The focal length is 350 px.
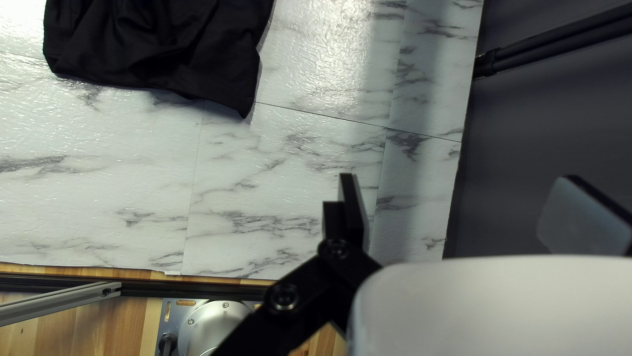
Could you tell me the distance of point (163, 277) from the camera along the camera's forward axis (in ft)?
1.71

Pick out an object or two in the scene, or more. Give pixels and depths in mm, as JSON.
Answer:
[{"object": "shirt", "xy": [158, 53], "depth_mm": 467}]

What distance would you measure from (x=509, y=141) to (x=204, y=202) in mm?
508

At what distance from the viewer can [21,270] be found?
0.47 meters

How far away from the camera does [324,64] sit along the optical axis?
0.56 m

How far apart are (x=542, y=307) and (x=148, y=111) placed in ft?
1.71

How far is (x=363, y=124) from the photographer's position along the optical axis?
588mm

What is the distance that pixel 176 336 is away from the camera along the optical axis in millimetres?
531

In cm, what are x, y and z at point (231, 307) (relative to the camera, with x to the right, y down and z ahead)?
(-11.2, 19.1, 52.1)

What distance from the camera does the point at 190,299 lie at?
53.2 centimetres

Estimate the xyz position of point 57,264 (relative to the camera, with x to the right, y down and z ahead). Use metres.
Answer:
(-0.342, 0.117, 0.478)

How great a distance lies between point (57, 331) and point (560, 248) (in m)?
0.60

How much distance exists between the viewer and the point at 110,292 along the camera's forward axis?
47.8 centimetres

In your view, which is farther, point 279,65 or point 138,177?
point 279,65

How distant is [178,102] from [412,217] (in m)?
0.44

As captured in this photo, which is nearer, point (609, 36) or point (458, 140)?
point (609, 36)

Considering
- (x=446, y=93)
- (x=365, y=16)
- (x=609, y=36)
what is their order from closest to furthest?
1. (x=609, y=36)
2. (x=365, y=16)
3. (x=446, y=93)

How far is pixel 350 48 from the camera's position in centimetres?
57.2
